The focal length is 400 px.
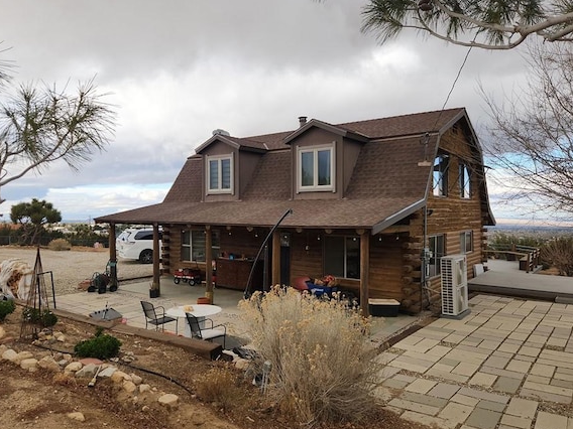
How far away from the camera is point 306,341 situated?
442 cm

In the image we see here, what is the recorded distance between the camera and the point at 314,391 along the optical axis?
4.16m

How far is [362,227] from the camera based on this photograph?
26.7 ft

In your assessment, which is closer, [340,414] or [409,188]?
[340,414]

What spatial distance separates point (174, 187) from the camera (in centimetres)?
1606

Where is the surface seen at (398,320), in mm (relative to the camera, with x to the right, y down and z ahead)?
(2634, 2498, 9464)

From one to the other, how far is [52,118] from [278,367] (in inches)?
168

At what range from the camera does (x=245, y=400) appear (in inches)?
176

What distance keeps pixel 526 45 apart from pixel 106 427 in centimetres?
686

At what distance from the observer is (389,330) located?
852cm

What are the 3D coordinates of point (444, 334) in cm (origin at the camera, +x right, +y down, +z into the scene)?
(321, 246, 824)

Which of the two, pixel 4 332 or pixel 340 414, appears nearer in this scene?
pixel 340 414

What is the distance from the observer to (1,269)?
35.7 ft

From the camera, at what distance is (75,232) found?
97.1ft

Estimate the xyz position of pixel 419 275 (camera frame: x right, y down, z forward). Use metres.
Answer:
(3.32, 1.53, 10.13)

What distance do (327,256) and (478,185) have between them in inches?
275

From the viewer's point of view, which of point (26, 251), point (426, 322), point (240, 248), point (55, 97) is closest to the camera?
point (55, 97)

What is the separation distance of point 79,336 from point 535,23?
845cm

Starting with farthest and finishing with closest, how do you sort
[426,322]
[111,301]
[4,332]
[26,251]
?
[26,251]
[111,301]
[426,322]
[4,332]

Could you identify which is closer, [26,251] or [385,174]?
[385,174]

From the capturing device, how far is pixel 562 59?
17.0 ft

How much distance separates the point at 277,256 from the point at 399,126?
5.70 meters

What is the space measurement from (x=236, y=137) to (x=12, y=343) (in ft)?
34.9
